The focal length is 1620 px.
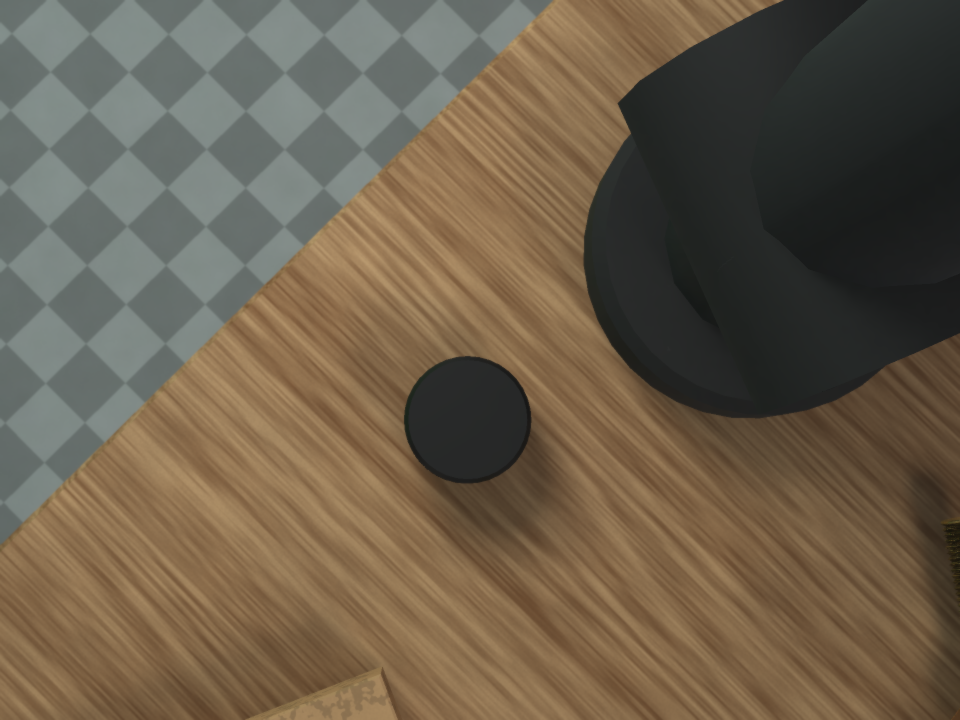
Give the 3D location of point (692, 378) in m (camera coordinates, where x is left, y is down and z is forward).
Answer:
(-0.067, 0.006, 0.506)

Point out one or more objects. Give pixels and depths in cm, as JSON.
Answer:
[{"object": "cylinder", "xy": [467, 419], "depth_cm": 51.3}]

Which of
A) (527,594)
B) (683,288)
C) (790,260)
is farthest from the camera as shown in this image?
(527,594)

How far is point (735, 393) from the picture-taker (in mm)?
507

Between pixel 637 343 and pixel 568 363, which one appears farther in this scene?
pixel 568 363

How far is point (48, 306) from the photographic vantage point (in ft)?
3.773

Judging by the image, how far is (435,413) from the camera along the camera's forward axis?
0.513 meters

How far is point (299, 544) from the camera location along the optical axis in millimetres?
533

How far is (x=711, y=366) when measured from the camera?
50.7cm

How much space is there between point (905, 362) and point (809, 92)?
0.206 meters

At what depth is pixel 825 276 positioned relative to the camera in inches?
15.40

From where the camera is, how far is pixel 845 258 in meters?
0.375

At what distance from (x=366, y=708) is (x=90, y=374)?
0.691 meters

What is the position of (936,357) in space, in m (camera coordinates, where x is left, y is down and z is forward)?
(-0.154, -0.001, 0.545)

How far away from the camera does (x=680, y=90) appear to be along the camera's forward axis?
1.323 feet

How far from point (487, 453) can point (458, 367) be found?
1.13 inches

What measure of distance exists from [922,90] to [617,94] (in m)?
0.250

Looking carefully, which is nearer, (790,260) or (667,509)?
(790,260)
